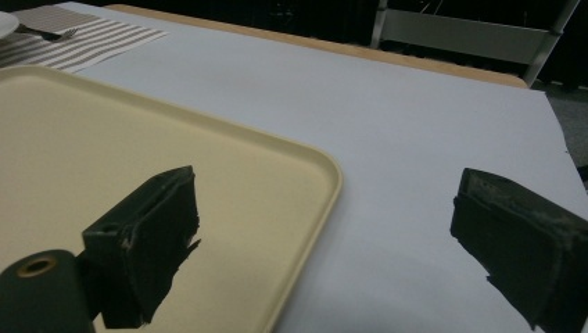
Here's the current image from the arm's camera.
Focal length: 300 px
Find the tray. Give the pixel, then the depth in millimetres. (139, 151), 240 millimeters
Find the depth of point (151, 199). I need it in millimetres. Point (151, 199) sits about 70 millimeters away.
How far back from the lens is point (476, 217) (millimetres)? It's roughly 80 millimeters from the lens.
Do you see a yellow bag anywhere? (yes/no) No
